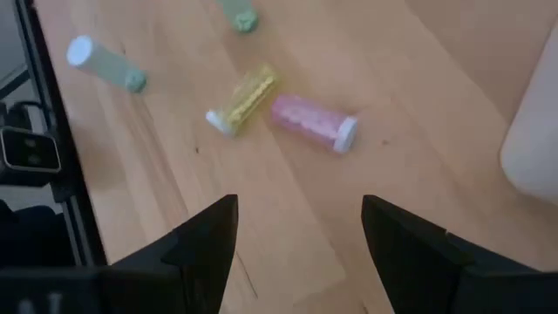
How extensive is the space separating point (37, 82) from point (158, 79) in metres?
0.164

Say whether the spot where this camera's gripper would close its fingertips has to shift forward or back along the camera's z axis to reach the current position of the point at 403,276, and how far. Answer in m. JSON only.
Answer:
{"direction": "back", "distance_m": 0.029}

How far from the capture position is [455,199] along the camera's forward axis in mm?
186

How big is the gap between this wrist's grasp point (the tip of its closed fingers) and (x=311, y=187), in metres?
0.105

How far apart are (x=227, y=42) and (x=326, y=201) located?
168mm

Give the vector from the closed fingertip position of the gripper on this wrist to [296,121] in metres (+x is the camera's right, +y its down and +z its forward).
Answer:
(0.003, -0.045, 0.100)

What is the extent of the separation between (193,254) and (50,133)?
0.317 m

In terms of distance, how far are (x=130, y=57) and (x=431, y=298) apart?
32.3 centimetres

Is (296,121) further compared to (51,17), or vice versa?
(51,17)

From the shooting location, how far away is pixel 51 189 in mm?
278

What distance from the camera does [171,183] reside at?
0.818ft

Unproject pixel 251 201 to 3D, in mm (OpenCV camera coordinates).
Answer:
(-22, 34, 225)

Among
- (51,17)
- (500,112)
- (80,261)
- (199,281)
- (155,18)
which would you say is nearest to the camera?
(199,281)

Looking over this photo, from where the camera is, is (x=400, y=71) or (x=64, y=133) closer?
(x=400, y=71)

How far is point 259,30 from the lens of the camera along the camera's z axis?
9.90 inches

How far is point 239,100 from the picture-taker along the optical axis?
0.749 ft

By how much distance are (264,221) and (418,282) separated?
6.07 inches

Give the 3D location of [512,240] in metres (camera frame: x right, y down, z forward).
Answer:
(0.144, 0.051, 0.173)

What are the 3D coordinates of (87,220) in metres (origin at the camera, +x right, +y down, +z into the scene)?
(-0.183, 0.060, 0.269)

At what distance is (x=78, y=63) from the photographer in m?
0.220

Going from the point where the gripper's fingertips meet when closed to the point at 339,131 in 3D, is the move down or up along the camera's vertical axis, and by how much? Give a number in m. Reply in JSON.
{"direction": "up", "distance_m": 0.036}

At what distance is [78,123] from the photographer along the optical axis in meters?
0.296

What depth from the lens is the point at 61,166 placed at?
27.1cm

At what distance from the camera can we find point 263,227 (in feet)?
0.717

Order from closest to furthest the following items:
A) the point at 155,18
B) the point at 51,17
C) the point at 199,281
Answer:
the point at 199,281 < the point at 155,18 < the point at 51,17

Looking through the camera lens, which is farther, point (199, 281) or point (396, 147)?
point (396, 147)

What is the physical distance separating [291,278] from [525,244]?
0.490 feet
